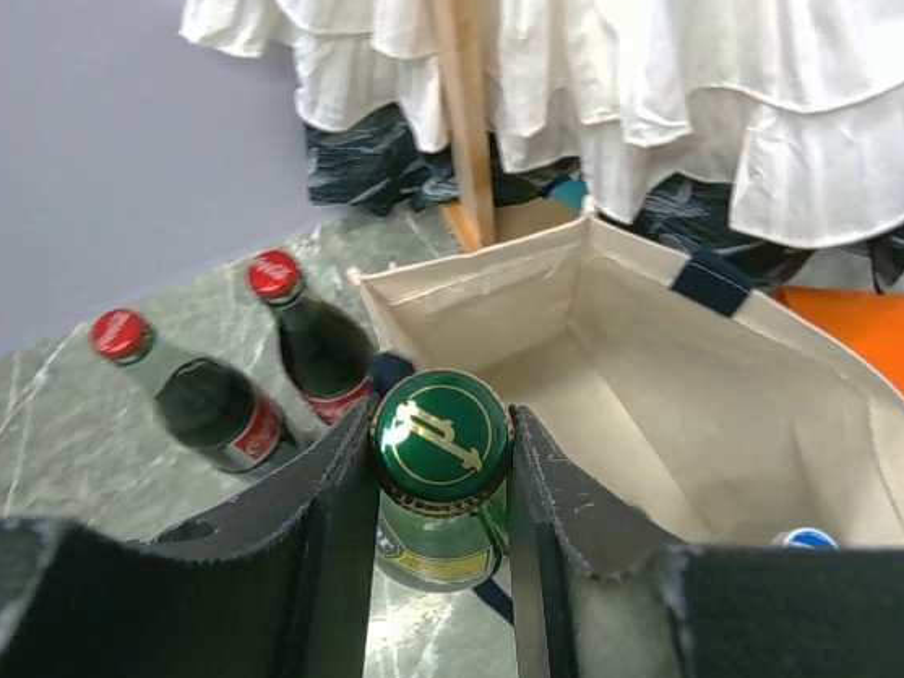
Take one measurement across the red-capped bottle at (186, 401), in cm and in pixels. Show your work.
Actual size ≈ 5.0 cm
Opposite edges: (169, 428), (216, 359)
Size in the image = √((216 - 169)² + (428 - 359)²) = 83 px
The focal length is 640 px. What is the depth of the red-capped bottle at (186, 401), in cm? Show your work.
Depth = focal length · actual size / size in the image = 640 · 5.0 / 83 = 38.6 cm
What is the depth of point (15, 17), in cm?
43.0
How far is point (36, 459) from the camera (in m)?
0.60
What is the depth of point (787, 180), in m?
0.39
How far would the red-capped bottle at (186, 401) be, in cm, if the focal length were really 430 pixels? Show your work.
Depth = focal length · actual size / size in the image = 430 · 5.0 / 83 = 25.9 cm
